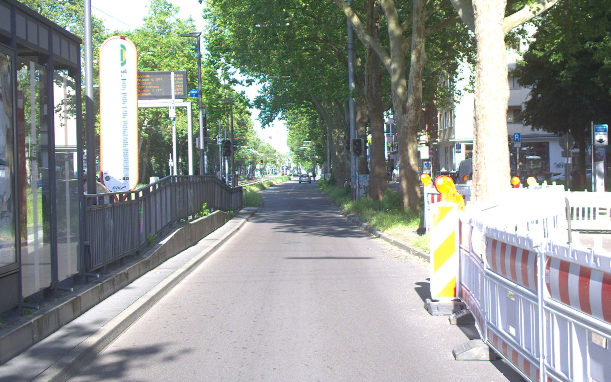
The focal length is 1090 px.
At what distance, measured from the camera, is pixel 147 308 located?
11646 mm

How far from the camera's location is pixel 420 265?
18.1 m

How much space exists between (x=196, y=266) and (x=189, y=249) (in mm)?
3487

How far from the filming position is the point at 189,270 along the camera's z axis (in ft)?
53.0

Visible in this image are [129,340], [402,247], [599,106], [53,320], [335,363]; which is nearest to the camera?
[335,363]

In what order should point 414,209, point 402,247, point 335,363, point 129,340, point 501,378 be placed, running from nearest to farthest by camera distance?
point 501,378
point 335,363
point 129,340
point 402,247
point 414,209

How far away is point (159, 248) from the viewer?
55.6 feet

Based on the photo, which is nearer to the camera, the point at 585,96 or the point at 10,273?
the point at 10,273

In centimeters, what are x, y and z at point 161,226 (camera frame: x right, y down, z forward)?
(-230, 64, 1768)

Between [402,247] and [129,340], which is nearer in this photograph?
[129,340]

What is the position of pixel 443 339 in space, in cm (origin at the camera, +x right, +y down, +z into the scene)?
(130, 141, 1013)

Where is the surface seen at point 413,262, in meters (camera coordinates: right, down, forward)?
(1.89, 1.29, 18.78)

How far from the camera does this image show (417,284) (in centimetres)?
1520

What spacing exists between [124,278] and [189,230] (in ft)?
23.4

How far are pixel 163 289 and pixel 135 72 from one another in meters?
3.83

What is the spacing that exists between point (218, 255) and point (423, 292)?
677cm

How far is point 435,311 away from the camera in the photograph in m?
12.2

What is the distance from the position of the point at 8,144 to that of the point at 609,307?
5165 mm

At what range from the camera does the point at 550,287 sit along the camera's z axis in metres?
6.70

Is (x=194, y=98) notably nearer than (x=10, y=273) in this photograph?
No

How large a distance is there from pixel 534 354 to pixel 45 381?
3346 mm

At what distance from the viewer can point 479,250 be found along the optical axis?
11.3 metres

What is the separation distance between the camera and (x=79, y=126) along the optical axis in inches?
456
